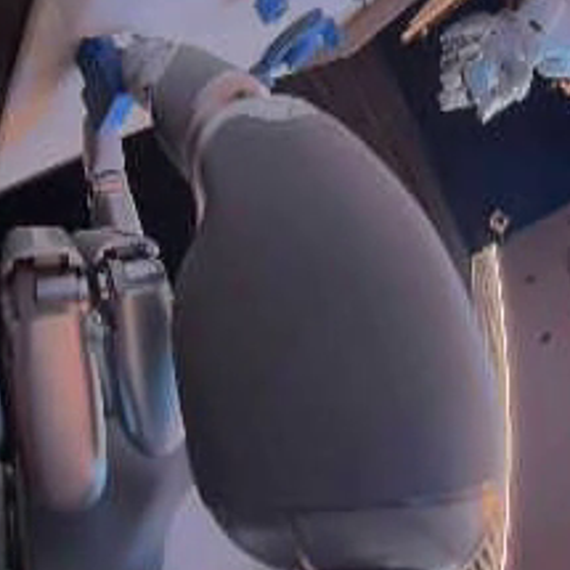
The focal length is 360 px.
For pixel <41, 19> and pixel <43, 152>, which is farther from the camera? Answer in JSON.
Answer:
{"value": "pixel <43, 152>"}
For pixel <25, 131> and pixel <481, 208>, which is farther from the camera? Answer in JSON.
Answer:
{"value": "pixel <481, 208>"}
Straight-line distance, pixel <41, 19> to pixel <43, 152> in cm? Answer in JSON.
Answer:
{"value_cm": 9}
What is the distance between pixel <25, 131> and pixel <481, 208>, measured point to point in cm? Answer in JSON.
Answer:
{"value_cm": 293}
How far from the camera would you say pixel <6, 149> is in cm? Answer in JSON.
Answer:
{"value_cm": 12}
